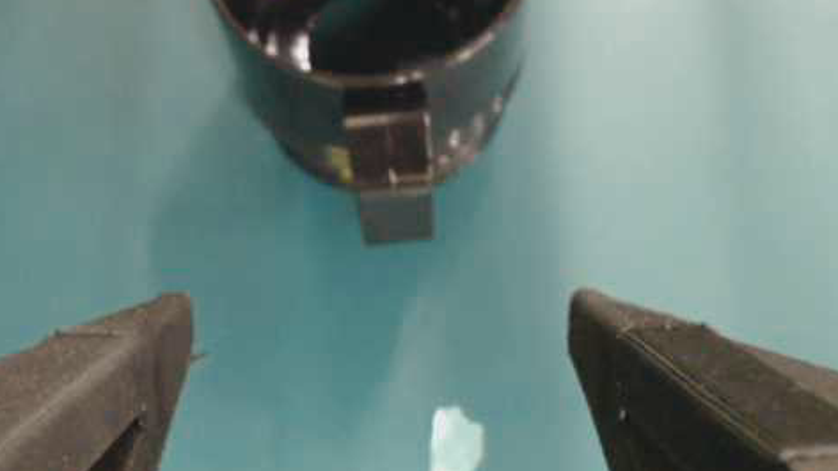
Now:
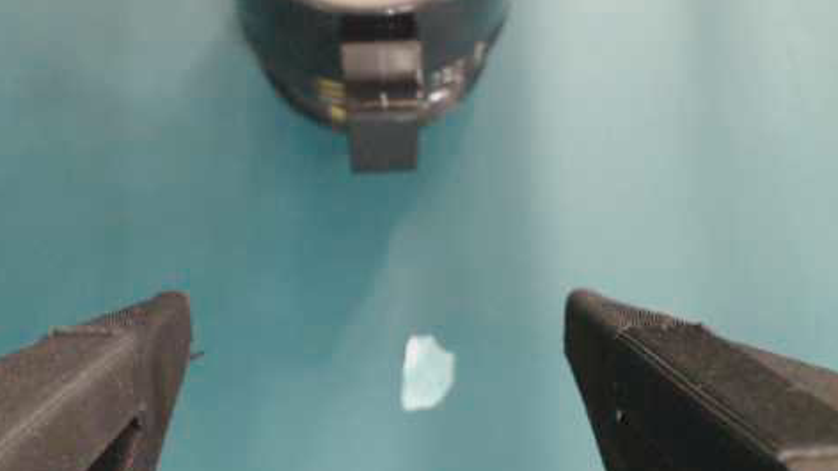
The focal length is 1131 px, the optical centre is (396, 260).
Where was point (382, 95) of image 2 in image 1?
[390, 171]
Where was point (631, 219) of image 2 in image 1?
[662, 271]
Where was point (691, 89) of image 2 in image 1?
[720, 128]
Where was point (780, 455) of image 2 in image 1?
on the gripper
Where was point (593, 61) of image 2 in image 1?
[615, 103]
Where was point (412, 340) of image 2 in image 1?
[439, 411]
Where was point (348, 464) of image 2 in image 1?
out of view
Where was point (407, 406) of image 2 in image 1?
out of view
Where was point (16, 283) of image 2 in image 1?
hidden
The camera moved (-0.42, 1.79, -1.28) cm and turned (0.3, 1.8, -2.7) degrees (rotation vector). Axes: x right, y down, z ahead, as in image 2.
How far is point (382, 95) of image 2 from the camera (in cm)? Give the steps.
In image 1: (390, 171)
Lens distortion: small
With the camera's turn undone = (390, 171) rotated by (-0.3, -1.8, 2.7) degrees = (359, 176)
Shift in y = 176 - 95 = 81 px
Pixels from centre = 176 - 260 = -84 px
Depth = (focal length × move down - pixels from centre × move ahead) / shift = (1131 × 1.79 - (-84) × (-1.28)) / 81 = (2024.49 - 107.52) / 81 = 1916.97 / 81 = 23.7 cm
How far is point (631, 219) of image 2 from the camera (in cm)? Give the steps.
In image 1: (662, 271)
Lens distortion: small
With the camera's turn undone = (662, 271) rotated by (-0.3, -1.8, 2.7) degrees = (624, 288)
Shift in y = 288 - 219 = 69 px
Pixels from centre = 288 - 260 = 28 px
Depth = (focal length × move down - pixels from centre × move ahead) / shift = (1131 × 1.79 - 28 × (-1.28)) / 69 = (2024.49 - (-35.84)) / 69 = 2060.33 / 69 = 29.9 cm
